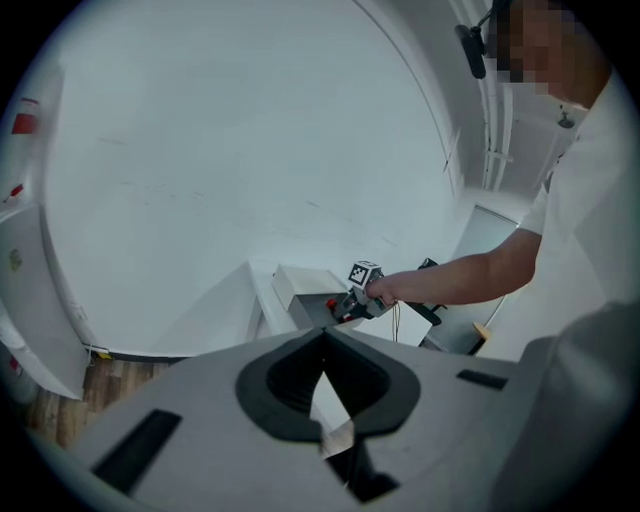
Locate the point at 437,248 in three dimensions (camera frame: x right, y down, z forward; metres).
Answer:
(1.982, -0.127, 2.180)

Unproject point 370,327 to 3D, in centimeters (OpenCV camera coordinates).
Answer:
(18.0, 25.5, 50.1)

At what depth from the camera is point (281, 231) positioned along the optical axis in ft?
1.98

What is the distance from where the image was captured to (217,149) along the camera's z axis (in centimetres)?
34.9

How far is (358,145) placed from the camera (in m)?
0.60

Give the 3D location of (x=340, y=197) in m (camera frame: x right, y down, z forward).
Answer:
(0.094, -0.277, 0.683)

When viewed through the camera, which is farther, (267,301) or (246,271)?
(246,271)

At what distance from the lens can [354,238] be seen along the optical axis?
87.0 centimetres

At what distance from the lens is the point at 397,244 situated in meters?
1.22

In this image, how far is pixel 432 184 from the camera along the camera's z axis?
1.16 meters

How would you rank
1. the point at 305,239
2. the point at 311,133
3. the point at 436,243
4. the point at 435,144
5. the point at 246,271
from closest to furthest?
the point at 311,133, the point at 246,271, the point at 305,239, the point at 435,144, the point at 436,243

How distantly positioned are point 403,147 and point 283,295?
1056 millimetres

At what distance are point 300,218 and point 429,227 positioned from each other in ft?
5.39

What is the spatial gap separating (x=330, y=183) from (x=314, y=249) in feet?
1.03

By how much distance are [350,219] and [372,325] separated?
52.6cm

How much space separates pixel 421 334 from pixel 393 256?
31.47 inches

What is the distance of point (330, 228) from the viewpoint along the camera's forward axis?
73.8 centimetres

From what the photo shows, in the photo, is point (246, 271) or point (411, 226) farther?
point (411, 226)

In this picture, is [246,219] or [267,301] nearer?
[267,301]

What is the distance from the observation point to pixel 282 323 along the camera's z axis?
0.37 meters

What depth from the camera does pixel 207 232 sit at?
0.45 m

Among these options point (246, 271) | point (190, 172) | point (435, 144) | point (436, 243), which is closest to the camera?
point (190, 172)

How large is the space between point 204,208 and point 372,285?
1.856 feet
